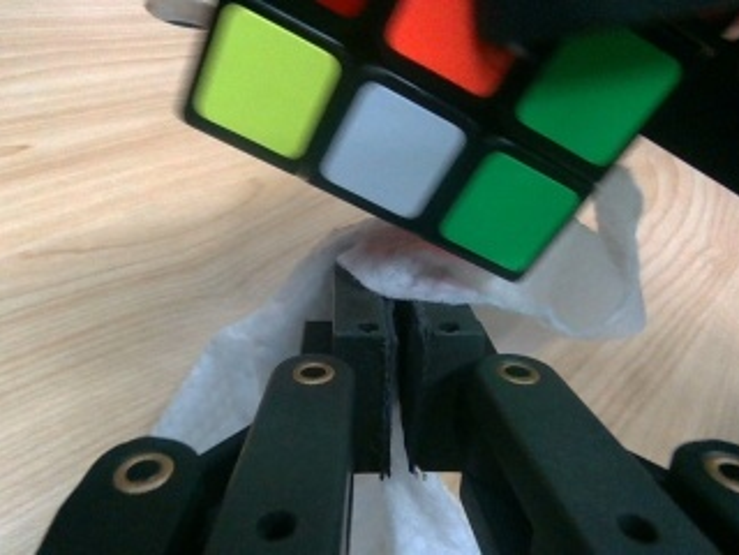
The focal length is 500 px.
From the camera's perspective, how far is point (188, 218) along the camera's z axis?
194 mm

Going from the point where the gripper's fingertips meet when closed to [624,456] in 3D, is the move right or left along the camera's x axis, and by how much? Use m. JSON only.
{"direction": "right", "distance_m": 0.026}

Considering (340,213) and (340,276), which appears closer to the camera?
(340,276)

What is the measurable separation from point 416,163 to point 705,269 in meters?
0.286

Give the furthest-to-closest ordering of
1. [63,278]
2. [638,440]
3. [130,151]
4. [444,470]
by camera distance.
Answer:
[130,151], [638,440], [63,278], [444,470]

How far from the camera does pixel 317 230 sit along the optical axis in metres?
0.213

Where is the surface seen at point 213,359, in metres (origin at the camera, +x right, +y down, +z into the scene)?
(-0.046, 0.024, 0.147)

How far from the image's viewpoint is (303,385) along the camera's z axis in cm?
7.0

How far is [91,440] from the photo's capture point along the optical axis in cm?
12.9

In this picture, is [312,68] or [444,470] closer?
[312,68]

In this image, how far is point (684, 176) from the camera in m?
0.370

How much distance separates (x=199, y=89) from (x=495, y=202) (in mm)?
42

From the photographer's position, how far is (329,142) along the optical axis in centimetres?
6.6

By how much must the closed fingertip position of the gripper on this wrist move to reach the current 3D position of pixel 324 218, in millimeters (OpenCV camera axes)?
(-23, -33, 105)

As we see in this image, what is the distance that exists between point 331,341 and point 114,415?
8.4 cm

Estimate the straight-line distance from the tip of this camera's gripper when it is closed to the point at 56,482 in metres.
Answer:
0.092

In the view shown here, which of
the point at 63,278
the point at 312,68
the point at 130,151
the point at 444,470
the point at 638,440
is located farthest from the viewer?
the point at 130,151

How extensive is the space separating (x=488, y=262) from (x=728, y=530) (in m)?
0.041

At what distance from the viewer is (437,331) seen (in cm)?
7.9

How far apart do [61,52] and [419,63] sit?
26.3 cm

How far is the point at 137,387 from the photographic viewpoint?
0.143m

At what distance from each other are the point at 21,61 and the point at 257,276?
6.70 inches

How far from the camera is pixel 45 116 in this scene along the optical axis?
21.0 centimetres

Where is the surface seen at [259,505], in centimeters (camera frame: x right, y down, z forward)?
(-1.1, 2.3, 4.9)

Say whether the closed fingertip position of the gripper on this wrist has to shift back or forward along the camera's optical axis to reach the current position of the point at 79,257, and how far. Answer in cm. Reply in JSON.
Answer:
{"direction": "forward", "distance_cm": 5.3}

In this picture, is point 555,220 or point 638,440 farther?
point 638,440

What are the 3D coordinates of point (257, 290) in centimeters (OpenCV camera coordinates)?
(-4.1, 0.5, 18.1)
